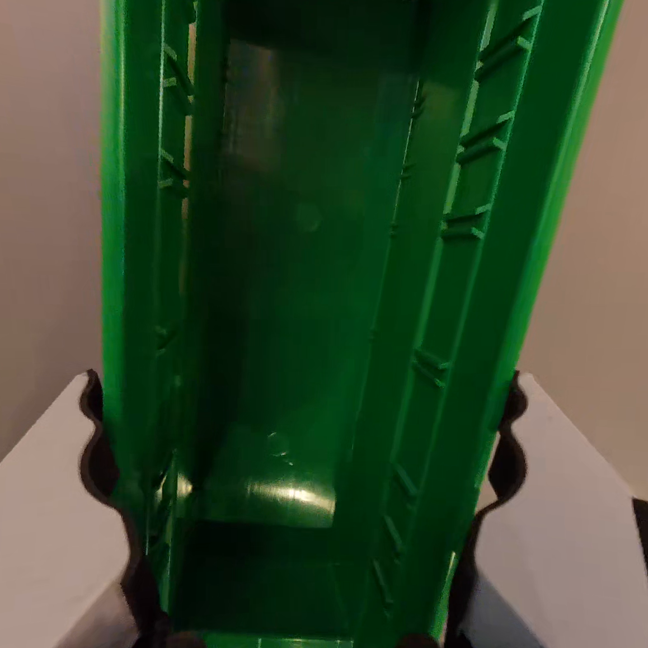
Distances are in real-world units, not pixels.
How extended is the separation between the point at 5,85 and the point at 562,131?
197mm

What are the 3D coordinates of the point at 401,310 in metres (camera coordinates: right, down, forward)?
(0.031, -0.003, 0.187)

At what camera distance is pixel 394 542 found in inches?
6.26

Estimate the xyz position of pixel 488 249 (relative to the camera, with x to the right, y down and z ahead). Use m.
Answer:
(0.047, -0.019, 0.137)

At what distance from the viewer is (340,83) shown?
0.200 m

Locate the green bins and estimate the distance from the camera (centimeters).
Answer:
(303, 274), 20.8 centimeters

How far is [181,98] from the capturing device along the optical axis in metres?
0.140

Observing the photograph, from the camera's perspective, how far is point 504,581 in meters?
0.063

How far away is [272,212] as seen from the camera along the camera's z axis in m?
0.203

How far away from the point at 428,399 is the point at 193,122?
11.7 cm

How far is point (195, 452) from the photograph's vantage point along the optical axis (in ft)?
0.667

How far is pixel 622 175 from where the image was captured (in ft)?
0.735

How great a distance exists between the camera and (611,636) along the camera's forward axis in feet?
0.184

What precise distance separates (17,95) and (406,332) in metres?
0.176
